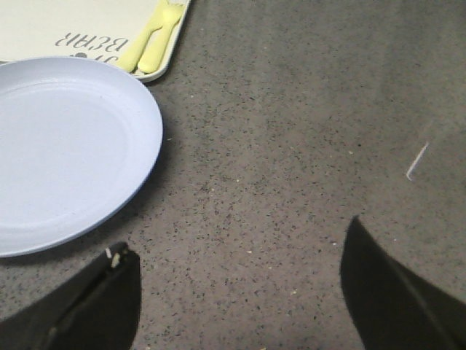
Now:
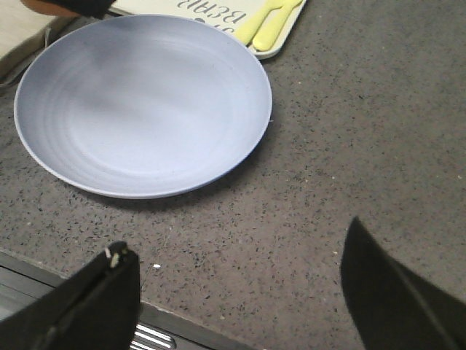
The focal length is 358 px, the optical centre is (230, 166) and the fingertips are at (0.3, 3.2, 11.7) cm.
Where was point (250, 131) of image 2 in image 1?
[146, 154]
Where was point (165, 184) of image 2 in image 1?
[67, 229]
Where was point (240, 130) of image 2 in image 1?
[138, 156]
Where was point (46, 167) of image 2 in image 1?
out of view
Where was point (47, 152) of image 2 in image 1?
out of view
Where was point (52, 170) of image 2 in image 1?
out of view
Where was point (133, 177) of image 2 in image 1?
[31, 230]
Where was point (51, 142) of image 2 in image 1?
out of view
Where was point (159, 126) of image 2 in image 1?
[51, 171]
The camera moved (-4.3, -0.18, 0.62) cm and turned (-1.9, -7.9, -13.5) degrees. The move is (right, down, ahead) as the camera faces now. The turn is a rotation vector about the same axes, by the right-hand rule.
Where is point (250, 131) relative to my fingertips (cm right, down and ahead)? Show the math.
In image 1: (146, 154)
Lens distortion: small
With the camera's turn undone = (146, 154) rotated by (1.9, 7.9, 13.5) degrees = (203, 129)
Shift in x = 203 - 250 = -47 px
Pixels from centre = 203 - 230 = -27 px
Depth = (focal length * move right - pixels from centre * move ahead) / shift = (358 * (-4.3) - (-27) * 0.62) / (-47) = (-1539.4 - (-16.74)) / (-47) = -1522.66 / (-47) = 32.4 cm
Right of the camera = (x - centre x) * depth / focal length = (250 - 230) * 32.4 / 358 = 1.8 cm
Down from the camera = (y - centre y) * depth / focal length = (131 - 166) * 32.4 / 358 = -3.2 cm
From the fingertips = (right, down, depth) - fingertips = (1.8, -3.2, 32.4) - (0.3, 3.2, 11.7) = (1.5, -6.4, 20.7) cm
Between the fingers? no
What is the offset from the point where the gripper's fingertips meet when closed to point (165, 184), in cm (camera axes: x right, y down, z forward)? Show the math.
In image 1: (67, 229)
Lens distortion: small
With the camera's turn undone = (67, 229) rotated by (1.9, 7.9, 13.5) degrees = (115, 182)
Shift in x = 115 - 165 = -50 px
Pixels from centre = 115 - 230 = -115 px
Depth = (focal length * move right - pixels from centre * move ahead) / shift = (358 * (-4.3) - (-115) * 0.62) / (-50) = (-1539.4 - (-71.3)) / (-50) = -1468.1 / (-50) = 29.4 cm
Right of the camera = (x - centre x) * depth / focal length = (165 - 230) * 29.4 / 358 = -5.3 cm
Down from the camera = (y - centre y) * depth / focal length = (184 - 166) * 29.4 / 358 = 1.5 cm
From the fingertips = (right, down, depth) - fingertips = (-5.3, 1.5, 29.4) - (0.3, 3.2, 11.7) = (-5.6, -1.7, 17.7) cm
Between the fingers? no
